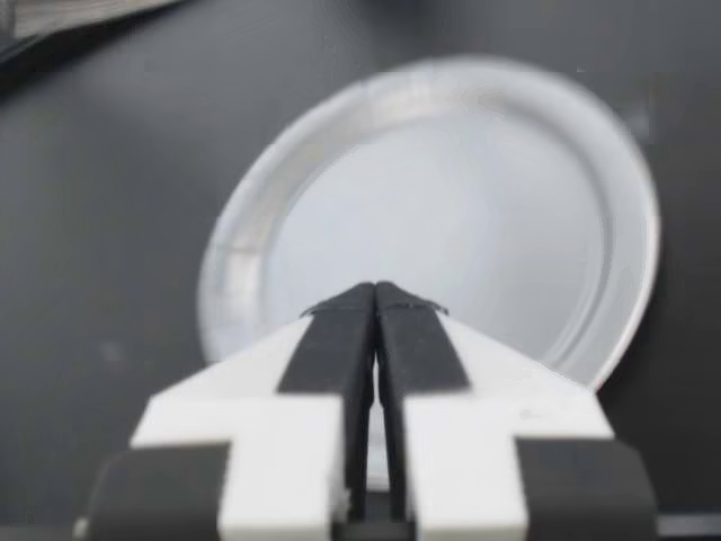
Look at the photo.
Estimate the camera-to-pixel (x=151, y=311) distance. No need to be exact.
~47 centimeters.
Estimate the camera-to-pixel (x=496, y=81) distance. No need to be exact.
~43 centimeters.
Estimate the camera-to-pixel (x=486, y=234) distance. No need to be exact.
~39 centimeters.
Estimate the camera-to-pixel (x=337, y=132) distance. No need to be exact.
~46 centimeters.
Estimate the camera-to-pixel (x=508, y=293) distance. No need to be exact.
~37 centimeters.
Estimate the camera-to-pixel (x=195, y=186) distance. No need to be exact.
~50 centimeters.
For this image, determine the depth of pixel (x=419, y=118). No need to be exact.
~45 centimeters.
